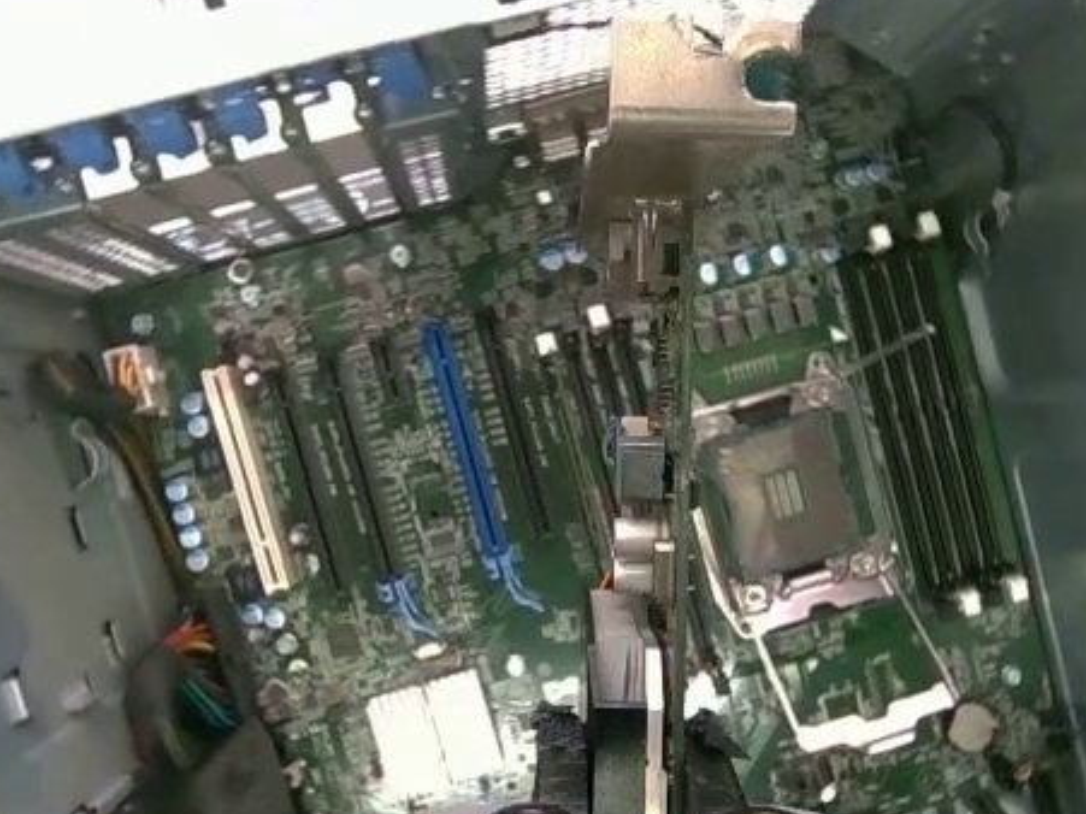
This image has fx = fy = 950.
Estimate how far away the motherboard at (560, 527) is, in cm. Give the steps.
Real span ≈ 30.4 cm
Edge pixels: (244, 633), (978, 389)
Span in pixels = √((978 − 244)² + (633 − 389)²) = 773 px
Depth = focal length × real span ÷ span in pixels = 950 × 30.4 ÷ 773 = 37.4 cm
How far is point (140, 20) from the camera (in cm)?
36.9
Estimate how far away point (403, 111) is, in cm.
25.4
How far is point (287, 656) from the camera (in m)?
0.363
